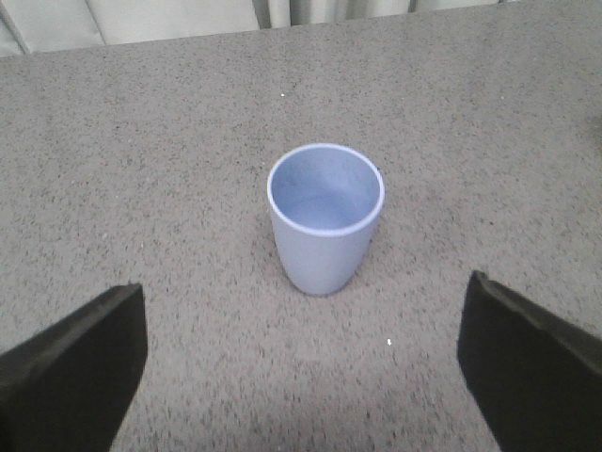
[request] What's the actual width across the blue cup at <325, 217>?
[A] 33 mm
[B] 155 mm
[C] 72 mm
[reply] C
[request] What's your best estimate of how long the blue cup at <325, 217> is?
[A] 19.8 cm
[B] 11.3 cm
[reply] B
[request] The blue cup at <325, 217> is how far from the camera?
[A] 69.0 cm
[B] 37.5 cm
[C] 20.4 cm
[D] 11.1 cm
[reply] B
